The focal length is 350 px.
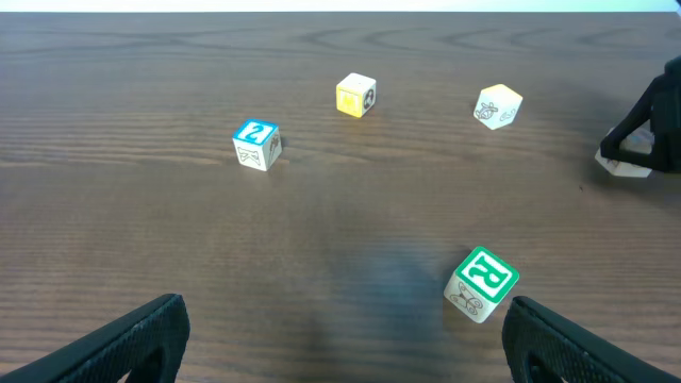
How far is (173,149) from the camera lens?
0.324 m

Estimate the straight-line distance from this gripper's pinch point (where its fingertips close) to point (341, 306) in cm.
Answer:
13.5

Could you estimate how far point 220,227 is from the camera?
0.265 m

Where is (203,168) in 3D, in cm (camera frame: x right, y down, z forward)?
(-12.5, -2.1, 30.8)

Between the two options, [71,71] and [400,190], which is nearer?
[400,190]

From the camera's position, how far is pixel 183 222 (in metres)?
0.268

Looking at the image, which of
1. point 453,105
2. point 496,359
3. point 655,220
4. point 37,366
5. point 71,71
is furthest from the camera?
point 71,71

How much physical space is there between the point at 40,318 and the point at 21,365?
0.091ft

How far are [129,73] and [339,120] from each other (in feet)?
0.890

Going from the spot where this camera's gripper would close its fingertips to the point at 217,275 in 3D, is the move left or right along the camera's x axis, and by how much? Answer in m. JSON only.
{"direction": "left", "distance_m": 0.086}

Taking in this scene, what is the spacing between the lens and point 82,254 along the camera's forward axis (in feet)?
0.812

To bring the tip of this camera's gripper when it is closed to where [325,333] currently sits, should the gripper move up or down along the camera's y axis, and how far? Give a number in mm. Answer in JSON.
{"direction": "down", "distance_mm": 54}

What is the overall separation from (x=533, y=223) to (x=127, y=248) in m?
0.310

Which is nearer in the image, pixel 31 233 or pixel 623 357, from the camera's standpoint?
pixel 623 357

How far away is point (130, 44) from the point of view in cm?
46.7

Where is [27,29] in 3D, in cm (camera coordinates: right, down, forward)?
(-45.7, -23.5, 49.5)

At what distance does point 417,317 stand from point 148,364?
0.564 ft

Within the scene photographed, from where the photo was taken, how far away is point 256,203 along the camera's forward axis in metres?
0.281

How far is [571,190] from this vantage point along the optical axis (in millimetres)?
295

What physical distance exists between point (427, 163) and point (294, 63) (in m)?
0.227

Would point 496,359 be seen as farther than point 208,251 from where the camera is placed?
No

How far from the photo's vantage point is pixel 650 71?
43.0 cm

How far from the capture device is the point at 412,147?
0.330 m

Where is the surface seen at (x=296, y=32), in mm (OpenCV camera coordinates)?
(-68, -229, 494)

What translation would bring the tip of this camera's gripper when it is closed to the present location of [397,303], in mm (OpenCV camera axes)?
(36, 39, 131)

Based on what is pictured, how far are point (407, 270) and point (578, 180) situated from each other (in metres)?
0.186

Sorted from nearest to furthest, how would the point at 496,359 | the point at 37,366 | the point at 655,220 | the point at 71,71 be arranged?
the point at 37,366
the point at 496,359
the point at 655,220
the point at 71,71
